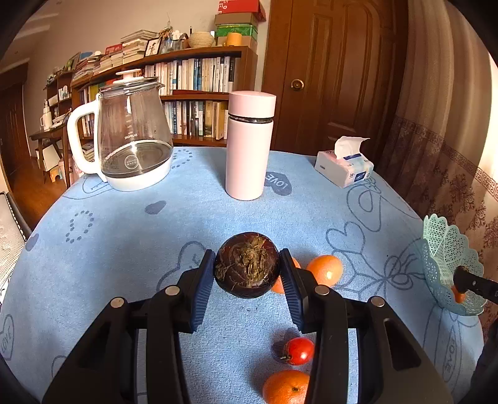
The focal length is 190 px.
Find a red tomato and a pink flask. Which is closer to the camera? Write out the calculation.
Red tomato: at (298, 351), depth ~ 11.7 cm
Pink flask: at (251, 110), depth ~ 21.6 cm
Comparison: 11.7 < 21.6
Closer: red tomato
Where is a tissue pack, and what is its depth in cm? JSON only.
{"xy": [343, 166], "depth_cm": 34.7}
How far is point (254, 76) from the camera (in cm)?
91.2
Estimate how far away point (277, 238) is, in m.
0.242
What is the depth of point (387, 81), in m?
0.718
